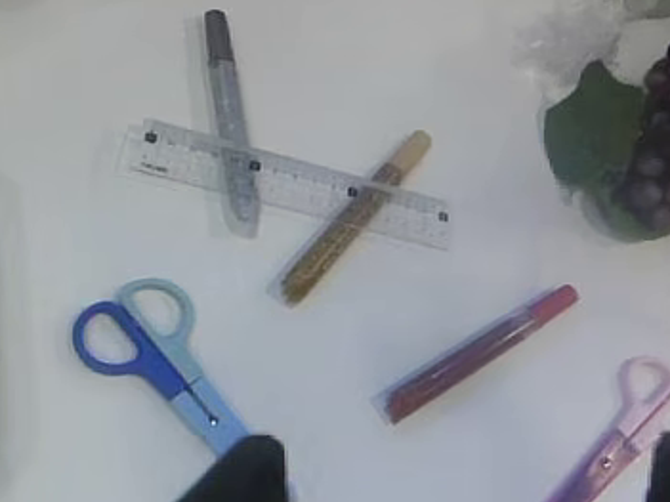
**Measured horizontally, which side edge of the photo is a shorter distance from the blue scissors: right or left?**
Left

**Say someone nudges the blue scissors straight away from the middle of the picture. Would it slide right or left?**
Left

